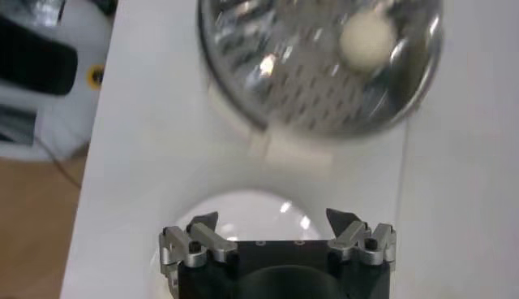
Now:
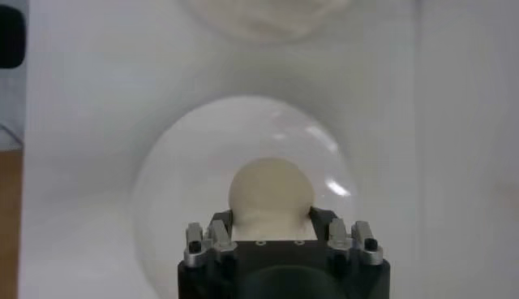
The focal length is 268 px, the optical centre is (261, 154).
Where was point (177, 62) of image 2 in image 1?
[202, 149]
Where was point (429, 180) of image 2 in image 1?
[400, 264]
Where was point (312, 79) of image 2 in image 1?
[310, 170]
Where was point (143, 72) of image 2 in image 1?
[175, 156]
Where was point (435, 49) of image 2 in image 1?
[423, 151]
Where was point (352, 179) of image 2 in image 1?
hidden
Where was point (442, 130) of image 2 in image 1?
[418, 221]
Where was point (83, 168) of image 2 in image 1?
[118, 227]
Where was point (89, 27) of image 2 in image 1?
[140, 117]
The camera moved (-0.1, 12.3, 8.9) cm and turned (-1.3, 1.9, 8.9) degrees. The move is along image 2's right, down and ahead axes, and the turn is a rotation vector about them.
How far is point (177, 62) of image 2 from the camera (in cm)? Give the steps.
Same point in image 1: (202, 149)
Lens distortion: small
Corrected for the turn = (202, 149) rotated by (1.3, -1.9, -8.9) degrees = (192, 153)
Disparity in y = 153 - 62 = 91 px
Pixels from centre = 153 - 154 = -1 px
Depth = (focal length * move down - pixels from centre * move ahead) / disparity = (268 * 12.3 - (-1) * 8.9) / 91 = (3296.4 - (-8.9)) / 91 = 3305.3 / 91 = 36.3 cm
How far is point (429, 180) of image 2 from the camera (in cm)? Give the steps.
Same point in image 1: (400, 264)
Lens distortion: small
Corrected for the turn = (400, 264) rotated by (1.3, -1.9, -8.9) degrees = (402, 234)
Disparity in y = 234 - 180 = 54 px
Pixels from centre = 234 - 154 = 80 px
Depth = (focal length * move down - pixels from centre * move ahead) / disparity = (268 * 12.3 - 80 * 8.9) / 54 = (3296.4 - 712) / 54 = 2584.4 / 54 = 47.9 cm
